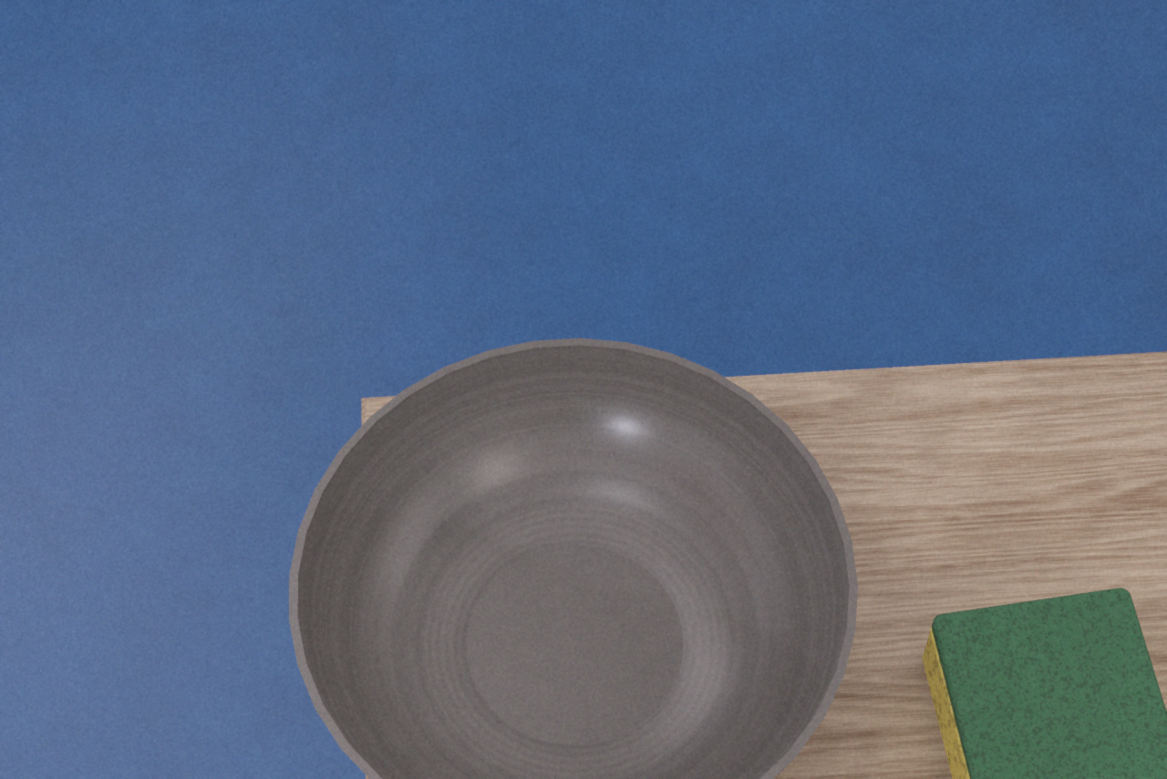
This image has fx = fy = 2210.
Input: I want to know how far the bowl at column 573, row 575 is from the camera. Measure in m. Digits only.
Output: 0.81
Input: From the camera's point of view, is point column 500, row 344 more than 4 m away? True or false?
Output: False.
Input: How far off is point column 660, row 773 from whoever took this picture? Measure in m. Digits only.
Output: 0.77
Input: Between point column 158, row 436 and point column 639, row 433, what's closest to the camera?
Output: point column 639, row 433
